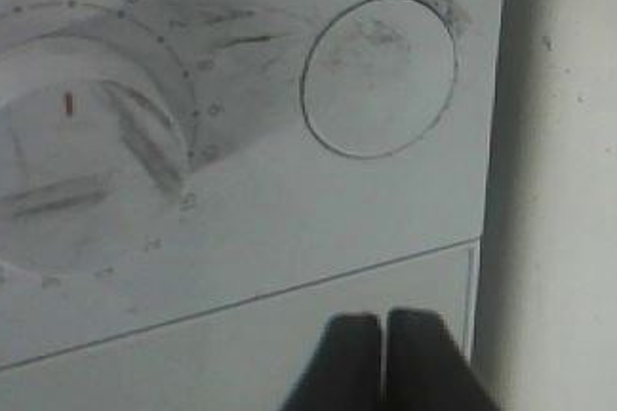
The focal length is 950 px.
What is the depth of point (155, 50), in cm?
16.7
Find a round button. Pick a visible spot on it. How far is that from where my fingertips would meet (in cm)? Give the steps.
Where the fingertips would meet: pixel (378, 382), depth ≈ 12.0 cm
Round button: pixel (379, 78), depth ≈ 19.1 cm
Forward = object depth - fingertip depth = 19.1 - 12.0 = 7.1 cm
Right of the fingertips ≈ 0.0 cm
Down from the fingertips ≈ -4.3 cm
Total distance = √(forward² + right² + down²) = √(7.1² + 0.0² + (-4.3)²) = 8.3 cm
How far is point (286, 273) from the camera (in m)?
0.20
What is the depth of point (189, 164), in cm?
18.0
